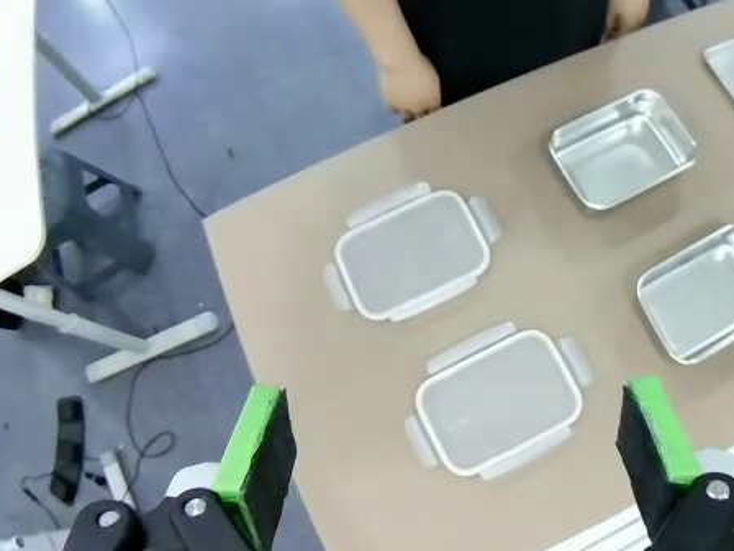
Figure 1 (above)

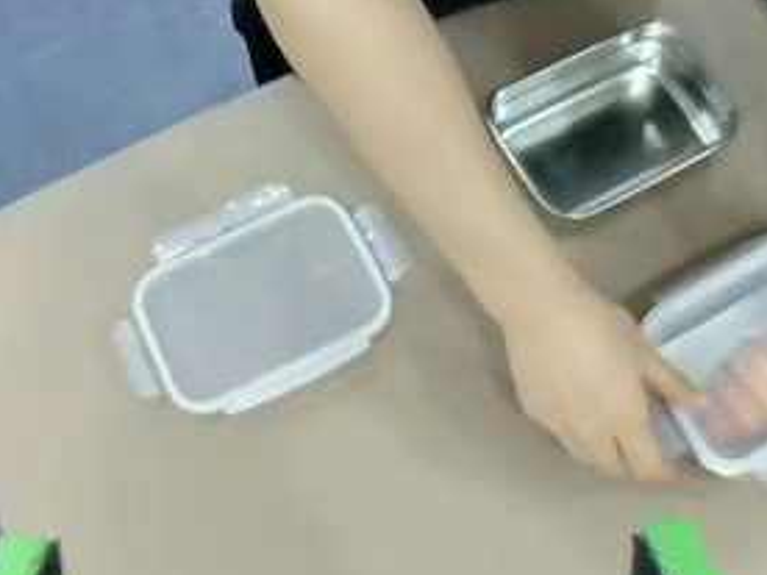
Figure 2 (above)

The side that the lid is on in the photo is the left.
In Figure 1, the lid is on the right.
